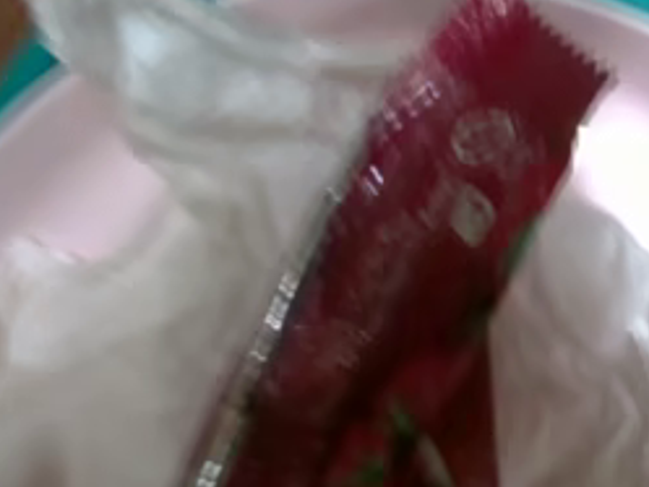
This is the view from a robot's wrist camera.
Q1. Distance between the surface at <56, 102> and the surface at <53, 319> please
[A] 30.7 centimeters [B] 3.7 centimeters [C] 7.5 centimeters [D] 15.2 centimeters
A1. B

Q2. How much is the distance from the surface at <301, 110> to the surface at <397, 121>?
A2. 1.8 centimeters

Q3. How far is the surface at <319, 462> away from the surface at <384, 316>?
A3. 2.1 centimeters

